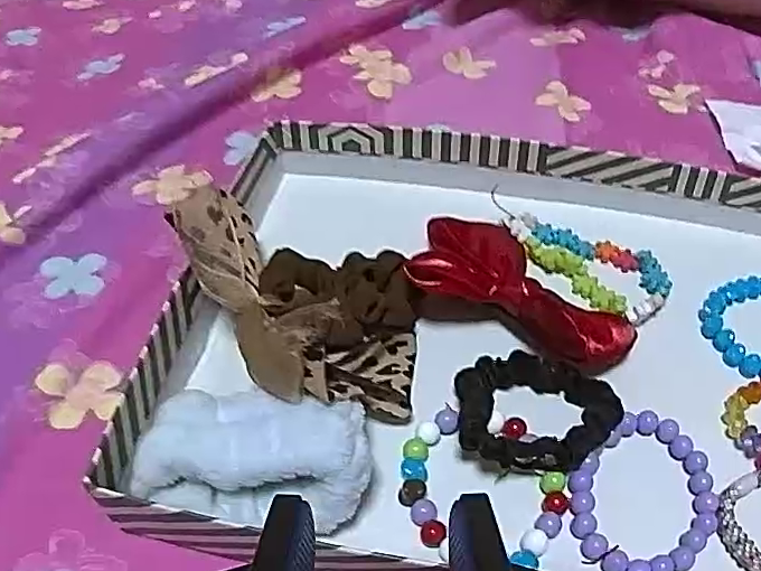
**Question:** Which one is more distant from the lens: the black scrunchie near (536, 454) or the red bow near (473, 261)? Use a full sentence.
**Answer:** From the camera's viewpoint, the farther of the black scrunchie near (536, 454) and the red bow near (473, 261) is the red bow.

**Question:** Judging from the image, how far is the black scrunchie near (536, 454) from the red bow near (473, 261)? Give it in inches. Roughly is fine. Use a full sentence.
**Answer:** In the real scene, the black scrunchie near (536, 454) and the red bow near (473, 261) are separated by 4 in, point to point.

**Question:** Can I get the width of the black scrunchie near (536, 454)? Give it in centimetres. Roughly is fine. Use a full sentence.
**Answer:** The span of the black scrunchie near (536, 454) from edge to edge is 6 cm.

